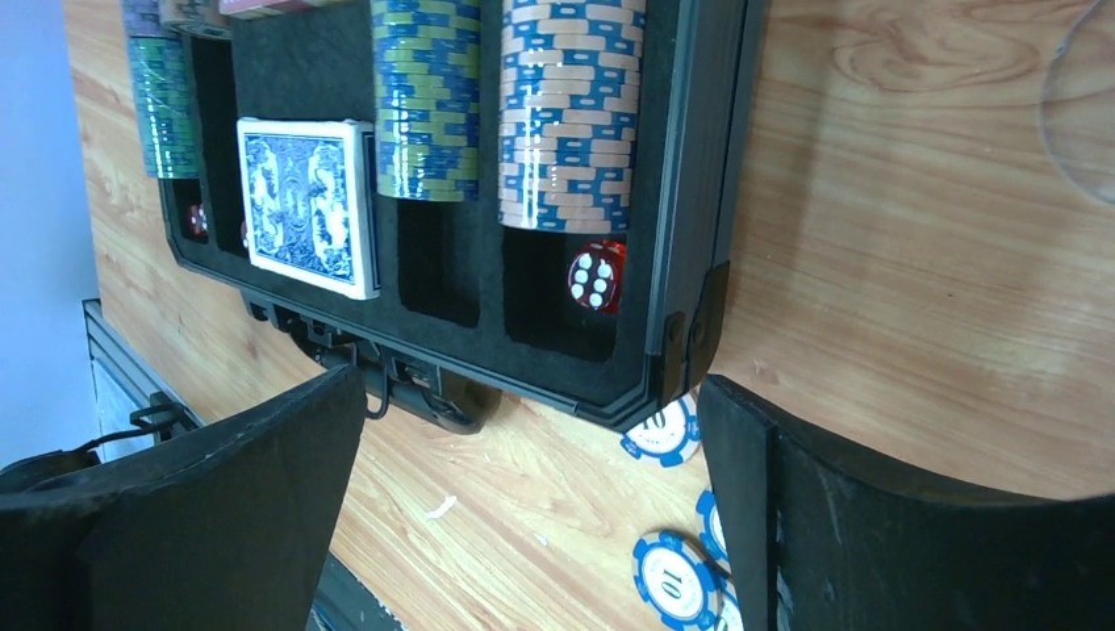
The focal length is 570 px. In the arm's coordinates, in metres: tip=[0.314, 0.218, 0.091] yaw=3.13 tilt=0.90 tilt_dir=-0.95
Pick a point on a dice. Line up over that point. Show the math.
Dice: pixel (593, 281)
Where the gripper would land: (580, 360)
Error right in the image: about 0.003 m
Error up in the image: about 0.023 m
Image right, in the arm's axes = (cos(yaw), sin(yaw)) = (cos(3.13), sin(3.13)) = (-1.000, 0.012)
Image up, in the arm's axes = (-sin(yaw), cos(yaw)) = (-0.012, -1.000)
Move = error right * image right + error up * image up = 0.003 * (-1.000, 0.012) + 0.023 * (-0.012, -1.000) = (-0.003, -0.023) m
Target = tip + move = (0.314, 0.218) + (-0.003, -0.023) = (0.311, 0.195) m
Distance to move = sqrt((-0.003)^2 + (-0.023)^2) = 0.023 m
Lined up already (within 0.02 m)? 0.023 >= 0.02, so no
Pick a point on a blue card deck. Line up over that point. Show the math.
Blue card deck: pixel (304, 174)
Where the gripper would land: (580, 360)
Error right in the image: about -0.123 m
Error up in the image: about 0.058 m
Image right, in the arm's axes = (cos(yaw), sin(yaw)) = (cos(3.13), sin(3.13)) = (-1.000, 0.012)
Image up, in the arm's axes = (-sin(yaw), cos(yaw)) = (-0.012, -1.000)
Move = error right * image right + error up * image up = -0.123 * (-1.000, 0.012) + 0.058 * (-0.012, -1.000) = (0.122, -0.059) m
Target = tip + move = (0.314, 0.218) + (0.122, -0.059) = (0.436, 0.159) m
Distance to move = sqrt(0.122^2 + (-0.059)^2) = 0.136 m
Lined up already (within 0.02 m)? 0.136 >= 0.02, so no
